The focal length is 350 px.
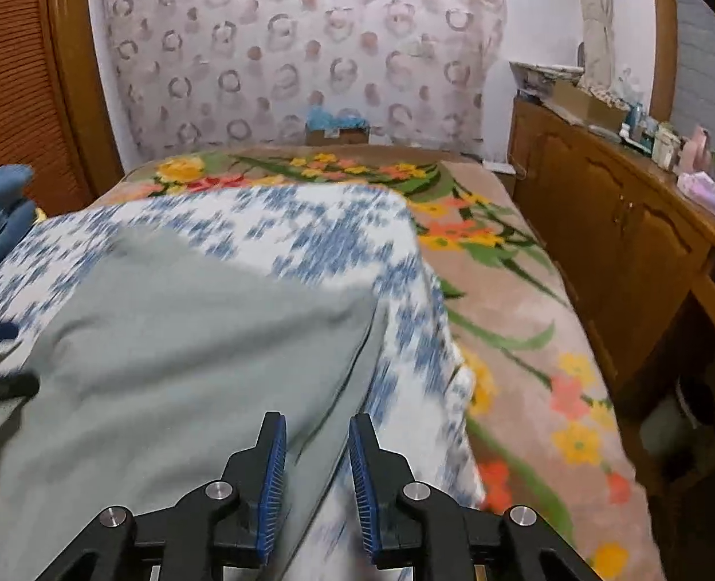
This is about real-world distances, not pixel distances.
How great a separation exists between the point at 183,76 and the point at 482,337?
2.046 meters

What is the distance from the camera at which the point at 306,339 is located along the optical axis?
7.18 inches

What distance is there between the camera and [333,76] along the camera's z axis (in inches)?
65.17

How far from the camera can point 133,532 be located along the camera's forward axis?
0.174 ft

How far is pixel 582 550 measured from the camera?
0.914 ft

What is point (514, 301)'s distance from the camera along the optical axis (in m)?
0.633

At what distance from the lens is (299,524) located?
4.30 inches

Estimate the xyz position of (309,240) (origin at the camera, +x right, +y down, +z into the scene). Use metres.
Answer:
(-0.036, -0.038, 0.267)

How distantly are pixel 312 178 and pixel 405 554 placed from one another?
1073mm

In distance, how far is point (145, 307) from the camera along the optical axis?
0.188 m

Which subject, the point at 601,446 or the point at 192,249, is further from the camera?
the point at 601,446

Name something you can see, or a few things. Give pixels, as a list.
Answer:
- brown wooden cabinet (617, 230)

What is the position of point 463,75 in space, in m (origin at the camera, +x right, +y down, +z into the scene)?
(0.587, -1.155, 1.595)

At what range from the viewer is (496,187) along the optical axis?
3.595 feet

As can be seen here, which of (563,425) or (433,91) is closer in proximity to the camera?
(563,425)

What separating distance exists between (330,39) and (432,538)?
201.9cm

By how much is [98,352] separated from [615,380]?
4.380ft

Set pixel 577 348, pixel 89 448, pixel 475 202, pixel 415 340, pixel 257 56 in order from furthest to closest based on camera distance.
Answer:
pixel 257 56 → pixel 475 202 → pixel 577 348 → pixel 415 340 → pixel 89 448
